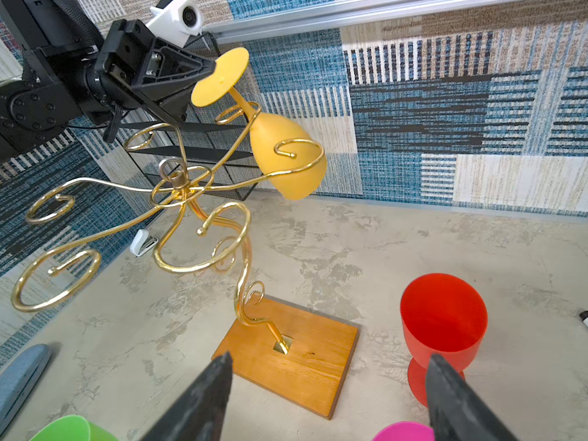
how far away is the spot at column 525, row 193 from the camera in this shot
(in centimeters) Answer in a sentence.
=> I'd say 51.8 cm.
does the spot at column 64, row 408 exceed 99 cm in distance from the camera
=> no
Give the depth of the spot at column 324, row 274 relative to the camera. (in centimeters) Tell me briefly.
=> Depth: 56.3 cm.
Depth check: which is nearer the camera, the spot at column 461, row 17 or the spot at column 496, row 391? Answer in a sentence.
=> Pretty sure it's the spot at column 496, row 391.
In this image, is the spot at column 81, row 89 over 80 cm away from the camera?
=> no
Give an estimate of the distance between the spot at column 496, row 391 and the spot at column 461, row 17. (in centimeters) Tell me briefly.
=> 50.3 cm
Tell me the distance between the camera and the spot at column 444, row 8. (in centimeters) Tell me briefly.
=> 34.4 cm.
